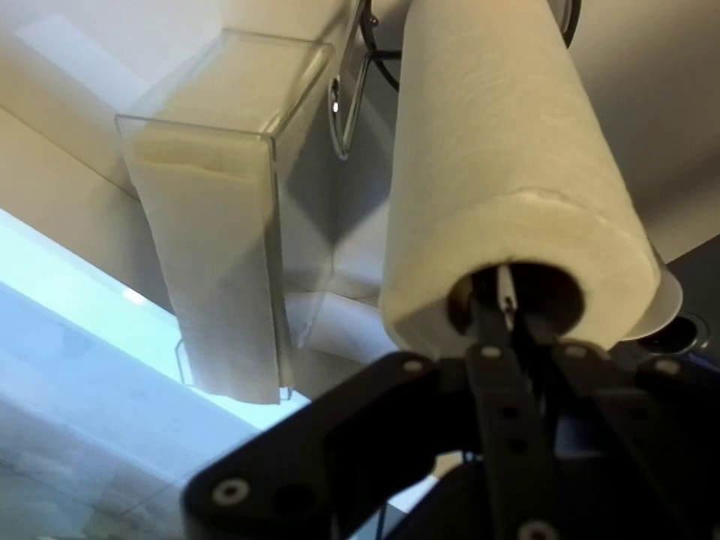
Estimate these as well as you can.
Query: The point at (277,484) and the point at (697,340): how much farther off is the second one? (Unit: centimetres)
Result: 73.6
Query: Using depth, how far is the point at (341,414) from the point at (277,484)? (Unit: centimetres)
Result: 2.0
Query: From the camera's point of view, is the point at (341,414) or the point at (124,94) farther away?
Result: point at (124,94)
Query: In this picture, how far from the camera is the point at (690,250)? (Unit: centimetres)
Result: 52.3
